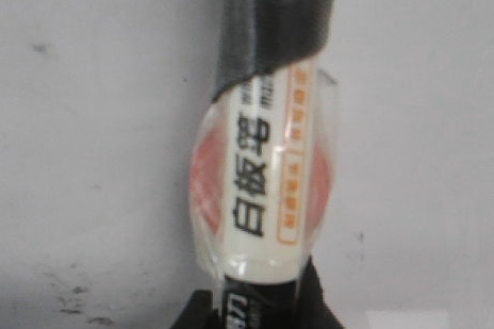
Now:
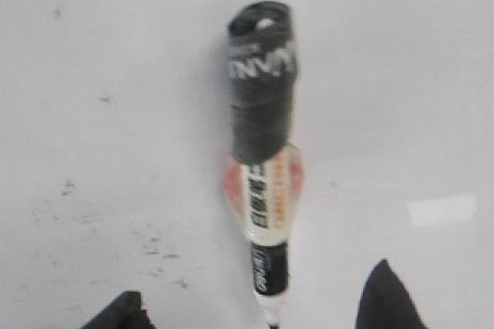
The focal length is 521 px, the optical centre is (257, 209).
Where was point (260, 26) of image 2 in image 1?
out of view
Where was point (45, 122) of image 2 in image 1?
out of view
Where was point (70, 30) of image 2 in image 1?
out of view
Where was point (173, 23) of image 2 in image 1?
out of view
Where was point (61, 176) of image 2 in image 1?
out of view
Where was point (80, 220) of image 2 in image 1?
out of view
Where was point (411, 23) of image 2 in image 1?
out of view
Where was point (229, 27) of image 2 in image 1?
out of view
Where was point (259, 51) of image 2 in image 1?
out of view
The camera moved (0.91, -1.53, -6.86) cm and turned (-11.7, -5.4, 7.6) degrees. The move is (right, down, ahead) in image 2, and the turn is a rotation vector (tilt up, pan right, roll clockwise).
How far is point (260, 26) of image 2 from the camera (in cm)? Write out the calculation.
Match in image 1: out of view, so can't triangulate
Estimated depth ≈ 14.0 cm
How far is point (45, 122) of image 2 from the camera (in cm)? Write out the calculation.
Match in image 1: out of view, so can't triangulate
Estimated depth ≈ 18.3 cm
